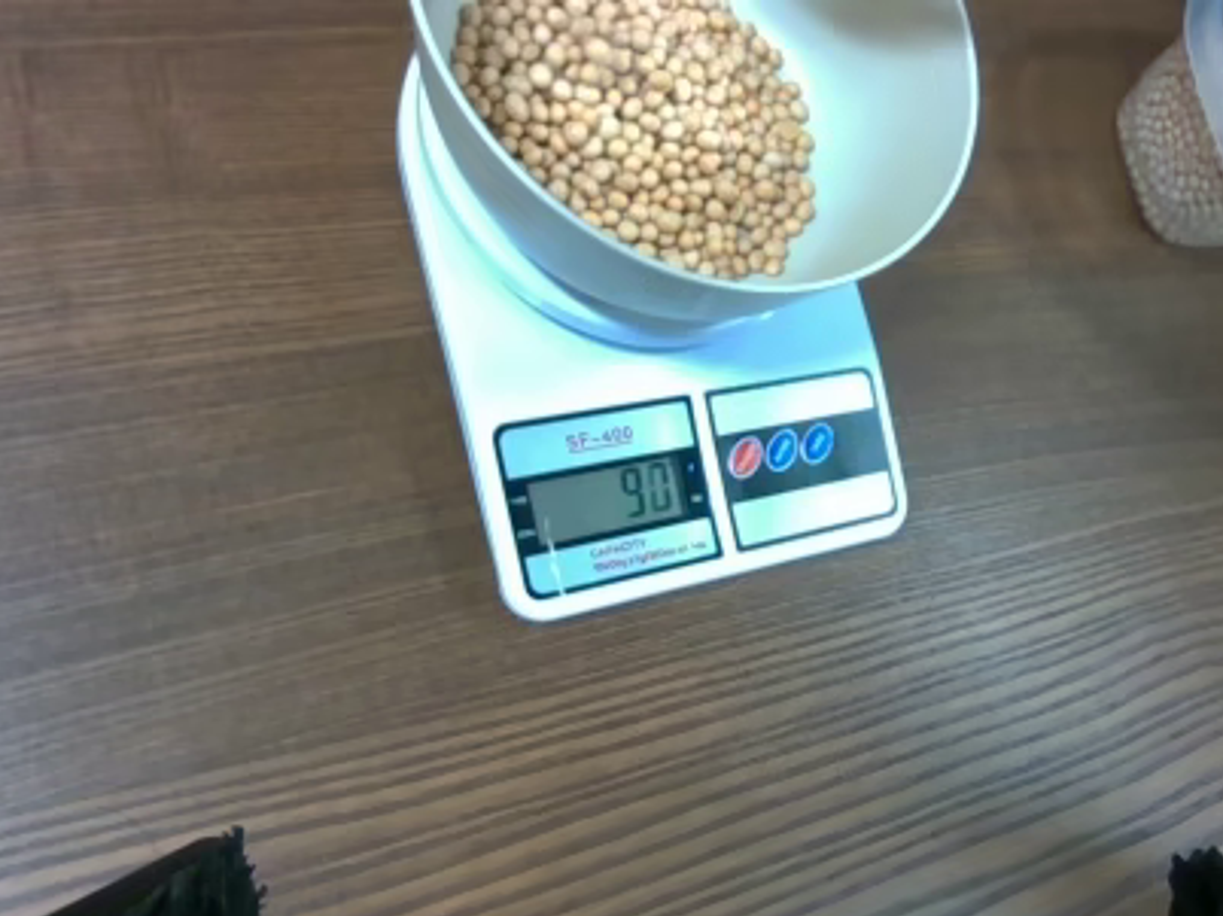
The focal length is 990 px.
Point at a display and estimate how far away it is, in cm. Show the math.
Position in the image: (609, 500)
Edge pixels: (538, 515), (678, 486)
Span in pixels = √((678 - 538)² + (515 - 486)²) = 143 px
True span ≈ 4.7 cm
Distance = focal length · true span / span in pixels = 990 · 4.7 / 143 = 32.5 cm
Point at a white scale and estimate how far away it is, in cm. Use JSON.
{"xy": [686, 458], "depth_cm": 32.8}
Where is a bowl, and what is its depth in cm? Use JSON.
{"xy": [880, 62], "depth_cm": 32.1}
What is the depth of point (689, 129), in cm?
30.4
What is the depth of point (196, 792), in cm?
27.3
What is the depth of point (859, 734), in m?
0.357
